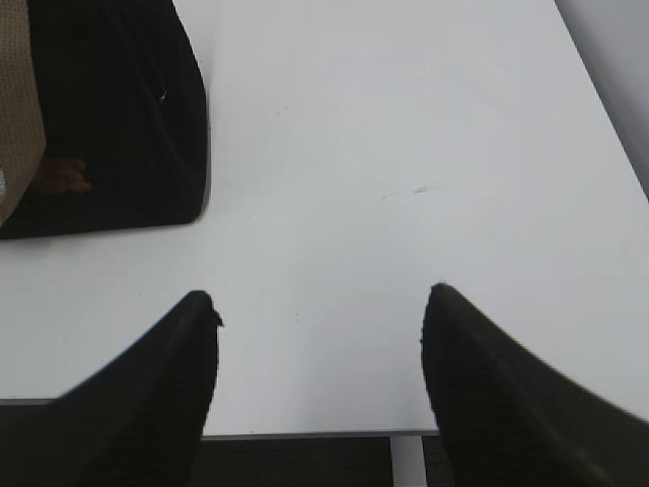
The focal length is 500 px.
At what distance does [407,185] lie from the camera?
1.394ft

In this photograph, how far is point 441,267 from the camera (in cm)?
38.4

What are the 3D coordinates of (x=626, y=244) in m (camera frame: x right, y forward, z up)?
(0.234, 0.393, -0.015)

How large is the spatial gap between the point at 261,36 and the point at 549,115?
0.300 meters

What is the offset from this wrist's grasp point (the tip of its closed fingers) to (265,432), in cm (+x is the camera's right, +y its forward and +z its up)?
(-3.9, 20.2, -10.8)

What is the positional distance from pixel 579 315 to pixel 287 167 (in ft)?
0.842

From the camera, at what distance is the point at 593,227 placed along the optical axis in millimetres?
401

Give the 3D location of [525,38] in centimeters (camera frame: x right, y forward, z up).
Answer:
(20.7, 52.3, 19.5)

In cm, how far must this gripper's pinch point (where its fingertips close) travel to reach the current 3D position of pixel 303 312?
24.7

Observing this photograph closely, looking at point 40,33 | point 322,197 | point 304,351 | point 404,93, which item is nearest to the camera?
point 40,33

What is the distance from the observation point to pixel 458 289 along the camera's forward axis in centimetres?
37.4

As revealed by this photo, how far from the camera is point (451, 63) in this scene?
50.4 cm

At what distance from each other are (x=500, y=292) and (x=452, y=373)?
0.292m

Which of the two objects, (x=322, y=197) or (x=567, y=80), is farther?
(x=567, y=80)

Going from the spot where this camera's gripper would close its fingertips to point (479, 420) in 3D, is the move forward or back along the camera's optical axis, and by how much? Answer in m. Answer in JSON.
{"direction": "back", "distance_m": 0.034}

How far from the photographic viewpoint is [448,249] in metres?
0.392

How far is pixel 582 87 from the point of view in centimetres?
48.4

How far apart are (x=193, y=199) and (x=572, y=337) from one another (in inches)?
11.79

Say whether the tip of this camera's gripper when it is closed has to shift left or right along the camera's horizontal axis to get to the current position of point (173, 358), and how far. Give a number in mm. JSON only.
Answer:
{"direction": "left", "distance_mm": 26}

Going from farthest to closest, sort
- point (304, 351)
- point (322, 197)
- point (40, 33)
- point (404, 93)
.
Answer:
1. point (404, 93)
2. point (322, 197)
3. point (304, 351)
4. point (40, 33)

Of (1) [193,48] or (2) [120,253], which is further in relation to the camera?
(1) [193,48]

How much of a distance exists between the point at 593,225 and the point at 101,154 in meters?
0.376

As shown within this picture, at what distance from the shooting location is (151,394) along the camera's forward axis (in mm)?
78

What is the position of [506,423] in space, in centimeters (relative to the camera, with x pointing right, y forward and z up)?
(2.7, 7.5, -2.9)

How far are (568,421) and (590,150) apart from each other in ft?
1.425

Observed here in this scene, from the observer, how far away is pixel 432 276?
38.0 cm

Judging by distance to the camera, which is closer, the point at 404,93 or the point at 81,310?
the point at 81,310
